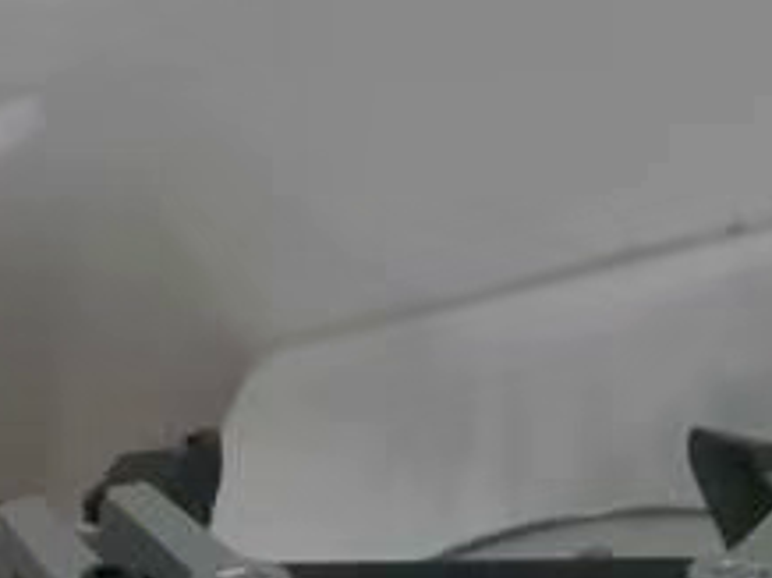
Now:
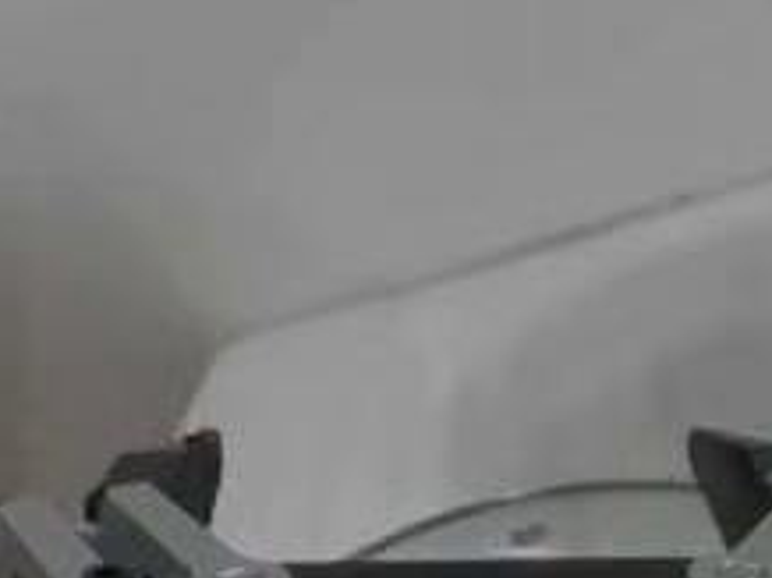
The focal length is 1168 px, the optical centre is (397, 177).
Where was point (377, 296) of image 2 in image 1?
[421, 311]
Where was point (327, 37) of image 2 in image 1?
[387, 47]
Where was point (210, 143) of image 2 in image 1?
[262, 148]
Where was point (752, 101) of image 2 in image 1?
out of view
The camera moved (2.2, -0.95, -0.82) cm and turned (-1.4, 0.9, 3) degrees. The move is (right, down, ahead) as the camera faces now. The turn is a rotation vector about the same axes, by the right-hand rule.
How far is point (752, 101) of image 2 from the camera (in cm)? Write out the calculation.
Same point in image 1: out of view, so can't triangulate
Estimated depth ≈ 72.4 cm
